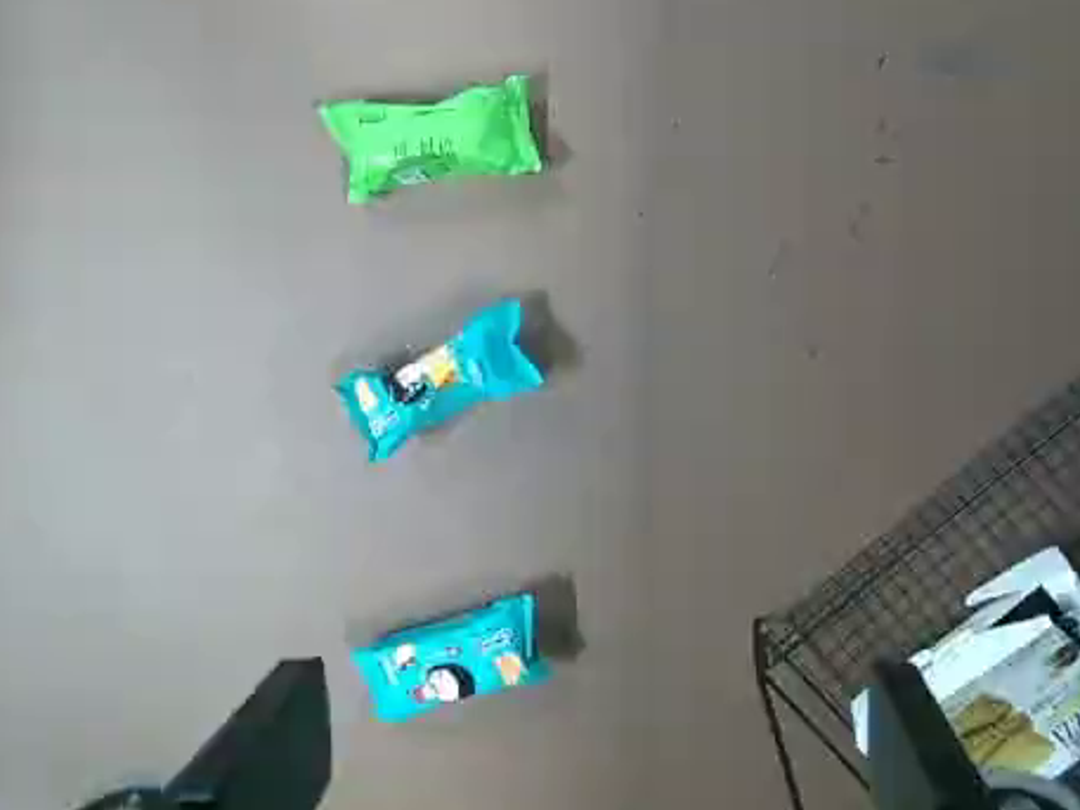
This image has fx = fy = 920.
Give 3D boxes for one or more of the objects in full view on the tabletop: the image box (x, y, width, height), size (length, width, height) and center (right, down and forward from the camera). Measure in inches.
green snack packet: [319, 76, 222, 127]; [4.6, 2.3, 1.2]; [-2.5, -6.1, 21.2] in

